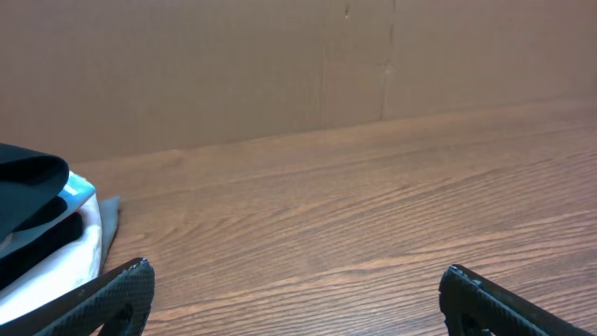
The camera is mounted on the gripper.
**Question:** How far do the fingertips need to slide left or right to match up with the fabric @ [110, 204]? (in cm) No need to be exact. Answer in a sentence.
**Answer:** The horizontal offset in the image from the tool tip to the fabric @ [110, 204] is 25 centimeters to the left.

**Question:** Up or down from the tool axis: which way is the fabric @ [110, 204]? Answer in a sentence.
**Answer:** In the tool frame, the vertical direction toward the fabric @ [110, 204] is down.

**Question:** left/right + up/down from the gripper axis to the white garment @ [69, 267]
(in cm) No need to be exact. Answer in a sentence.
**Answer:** To line the gripper up with the white garment @ [69, 267] in its own frame, it should move 21 centimeters to the left and 13 centimeters down.

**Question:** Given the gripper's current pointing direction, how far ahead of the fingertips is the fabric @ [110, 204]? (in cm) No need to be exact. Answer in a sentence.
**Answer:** Counting only the direction the gripper points, the fabric @ [110, 204] is ahead of the jaw tips by 26 centimeters.

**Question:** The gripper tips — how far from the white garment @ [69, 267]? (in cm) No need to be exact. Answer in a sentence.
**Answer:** The gap between the jaw tips and the white garment is about 27 centimeters.

